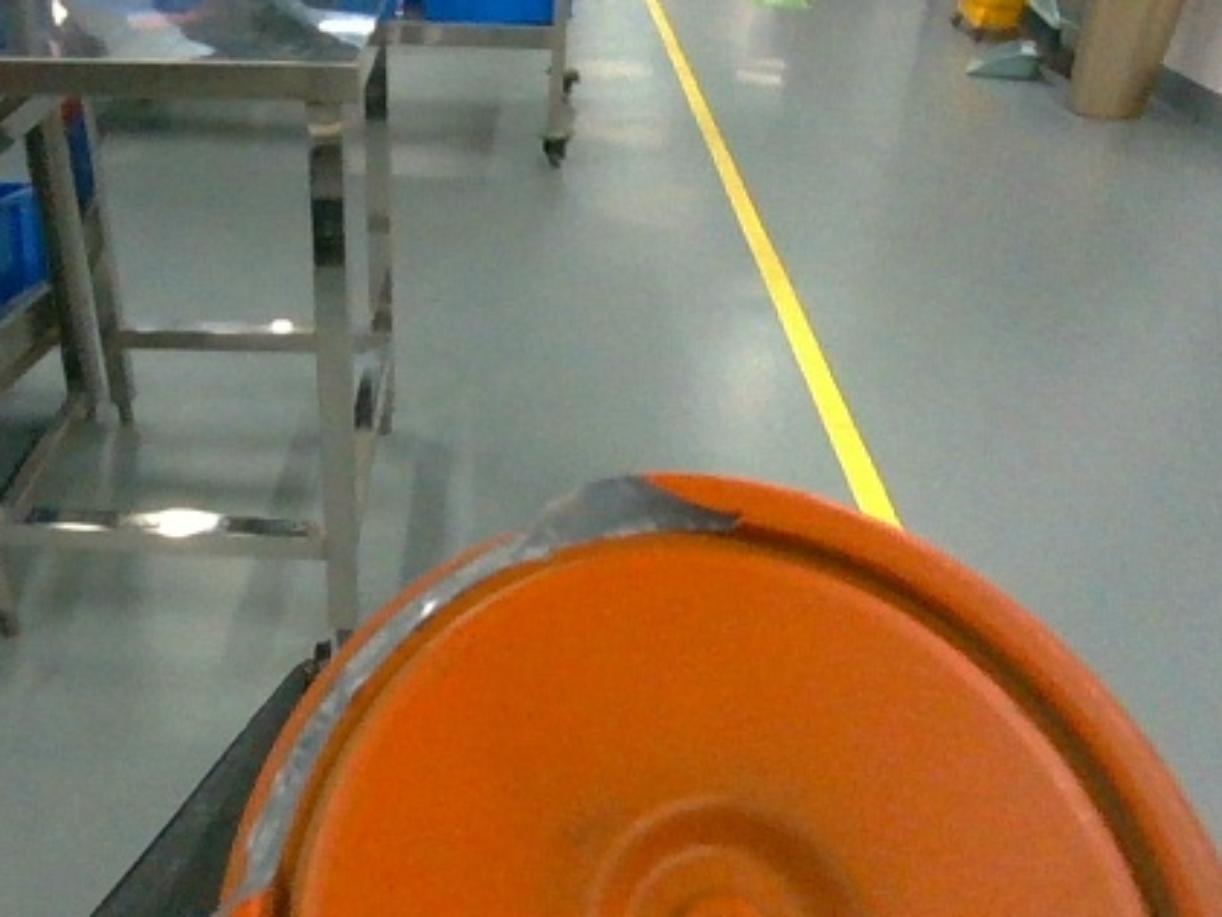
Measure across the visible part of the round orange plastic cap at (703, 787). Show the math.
Physical span ≈ 5.7 cm
Endpoints: (253, 787), (1179, 787)
Apparent span = 1179 − 253 = 926 px
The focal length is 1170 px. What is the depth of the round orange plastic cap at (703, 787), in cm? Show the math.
Depth = focal length × physical span / apparent span = 1170 × 5.7 / 926 = 7.2 cm
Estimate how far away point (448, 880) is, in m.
0.08
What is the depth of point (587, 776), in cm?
7.9
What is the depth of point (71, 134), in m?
1.82
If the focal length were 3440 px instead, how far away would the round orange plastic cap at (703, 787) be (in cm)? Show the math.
Depth = focal length × physical span / apparent span = 3440 × 5.7 / 926 = 21.2 cm
